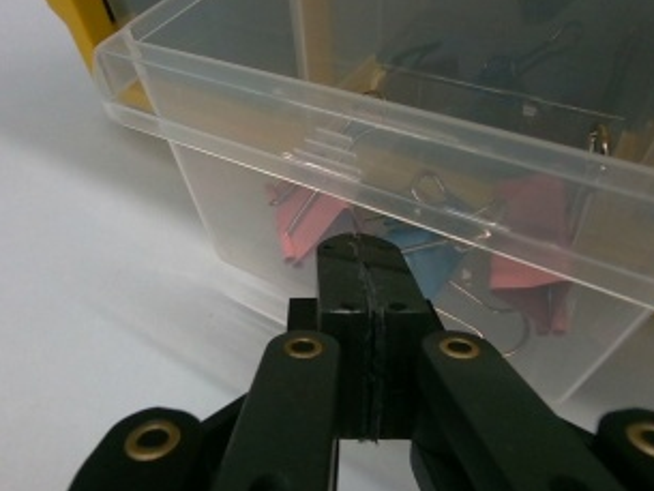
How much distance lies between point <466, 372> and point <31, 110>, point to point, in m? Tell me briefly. Measured in 3D, the distance from point <466, 372> to point <31, 110> is 0.30 m.
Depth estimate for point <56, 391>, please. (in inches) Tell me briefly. The depth of point <56, 391> is 6 in.
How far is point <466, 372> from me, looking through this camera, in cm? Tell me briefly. The z-distance from the camera to point <466, 372> is 7 cm.
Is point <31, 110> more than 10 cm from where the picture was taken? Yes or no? yes
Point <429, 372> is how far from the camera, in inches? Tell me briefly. Along the camera's viewing axis, point <429, 372> is 3 in out.
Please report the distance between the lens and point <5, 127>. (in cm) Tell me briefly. From the viewpoint of this photo, point <5, 127> is 26 cm away.
